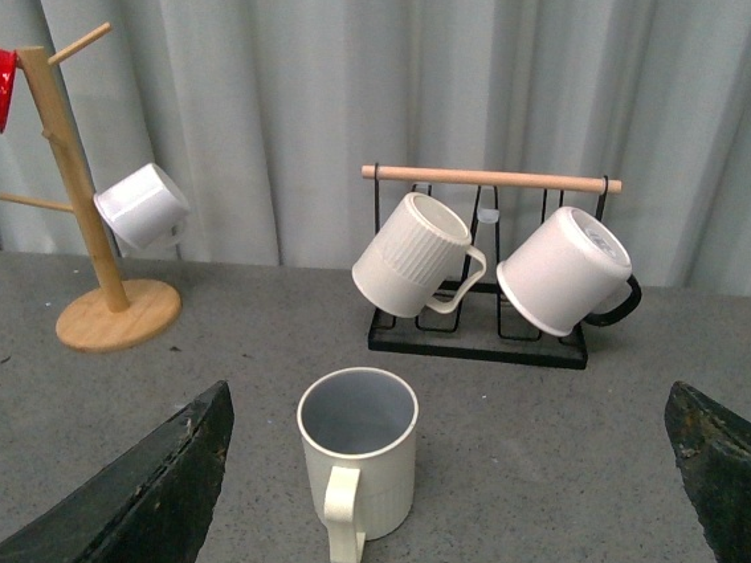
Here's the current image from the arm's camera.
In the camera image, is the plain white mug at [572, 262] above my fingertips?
Yes.

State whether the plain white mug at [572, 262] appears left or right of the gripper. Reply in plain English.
To line up with the plain white mug at [572, 262], the gripper must shift right.

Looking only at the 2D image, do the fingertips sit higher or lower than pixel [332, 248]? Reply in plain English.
In the 2D image, the fingertips appear lower than pixel [332, 248].

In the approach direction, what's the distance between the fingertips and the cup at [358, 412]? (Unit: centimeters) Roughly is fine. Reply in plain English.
The approach-axis offset between the TCP and the cup at [358, 412] is 22 cm.

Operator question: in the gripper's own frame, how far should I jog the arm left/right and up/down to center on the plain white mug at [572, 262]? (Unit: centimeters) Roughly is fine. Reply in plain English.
To line the gripper up with the plain white mug at [572, 262] in its own frame, it should move 14 cm right and 14 cm down.

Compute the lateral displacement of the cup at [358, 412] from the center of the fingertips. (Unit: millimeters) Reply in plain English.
The TCP must translate sideways to align with the cup at [358, 412], by 37 mm left.

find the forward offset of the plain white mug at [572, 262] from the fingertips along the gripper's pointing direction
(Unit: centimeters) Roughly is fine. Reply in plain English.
Projected onto the approach axis, the distance from the fingertips to the plain white mug at [572, 262] comes to 32 cm.

